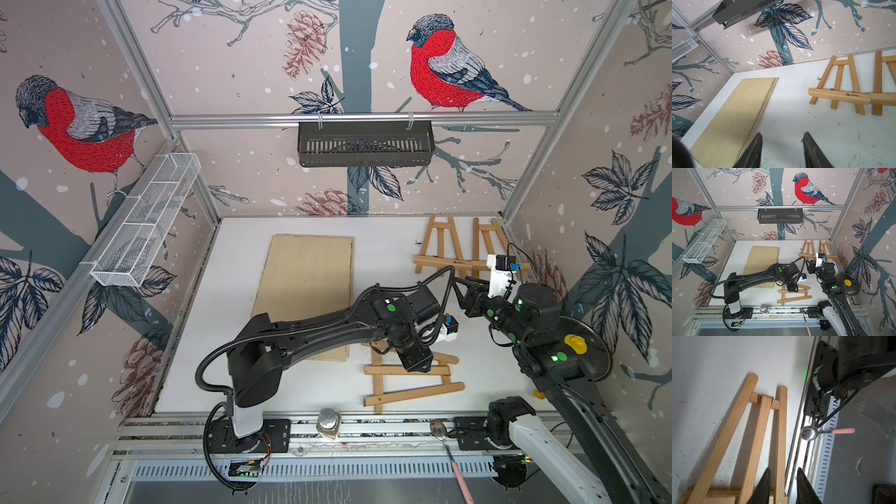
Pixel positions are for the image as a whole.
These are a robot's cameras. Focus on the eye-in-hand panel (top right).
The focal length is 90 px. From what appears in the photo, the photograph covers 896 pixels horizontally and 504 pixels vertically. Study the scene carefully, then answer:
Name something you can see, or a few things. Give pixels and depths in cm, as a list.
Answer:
- board (736, 116): 47.9 cm

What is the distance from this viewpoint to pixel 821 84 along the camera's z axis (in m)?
0.414

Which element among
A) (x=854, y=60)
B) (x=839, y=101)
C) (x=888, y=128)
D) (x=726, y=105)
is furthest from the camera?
(x=726, y=105)

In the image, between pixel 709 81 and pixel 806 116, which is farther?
pixel 709 81

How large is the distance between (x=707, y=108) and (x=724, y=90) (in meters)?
0.158

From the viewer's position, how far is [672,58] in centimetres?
54.4

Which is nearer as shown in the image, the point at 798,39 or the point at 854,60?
the point at 854,60

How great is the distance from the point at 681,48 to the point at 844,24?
3.098ft

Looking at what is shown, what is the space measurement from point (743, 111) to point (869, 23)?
699 mm

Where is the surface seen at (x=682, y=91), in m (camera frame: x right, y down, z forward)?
(-0.678, 0.045, 0.617)

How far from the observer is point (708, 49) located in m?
0.750

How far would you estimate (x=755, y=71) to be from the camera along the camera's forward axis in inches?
29.89

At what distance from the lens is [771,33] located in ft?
1.861

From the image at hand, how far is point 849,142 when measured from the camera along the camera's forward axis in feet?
0.907

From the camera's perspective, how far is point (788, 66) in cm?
63.6

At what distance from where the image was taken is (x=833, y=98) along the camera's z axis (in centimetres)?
34.8

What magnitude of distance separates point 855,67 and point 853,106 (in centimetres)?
15.9

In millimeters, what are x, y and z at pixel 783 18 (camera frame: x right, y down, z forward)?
(-2, -323, 496)
